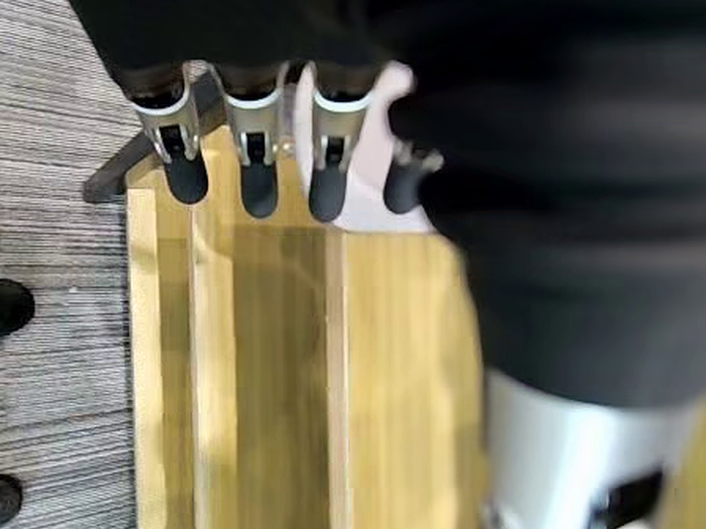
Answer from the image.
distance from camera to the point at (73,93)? 570 mm
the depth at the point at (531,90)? 48 mm
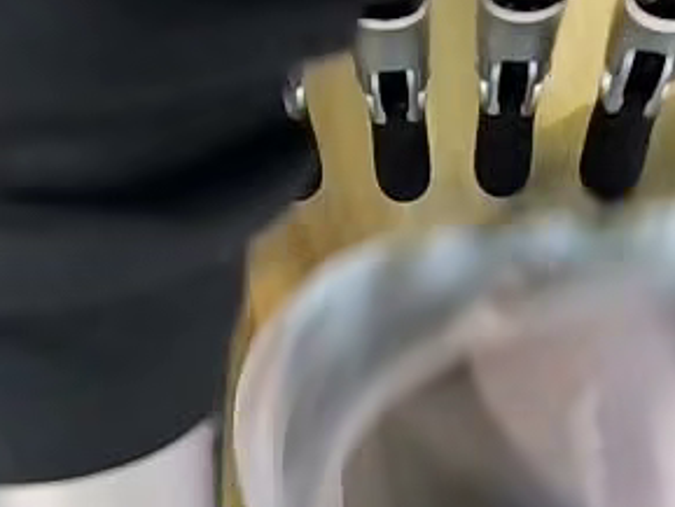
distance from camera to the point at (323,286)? 155 mm
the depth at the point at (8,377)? 56 mm
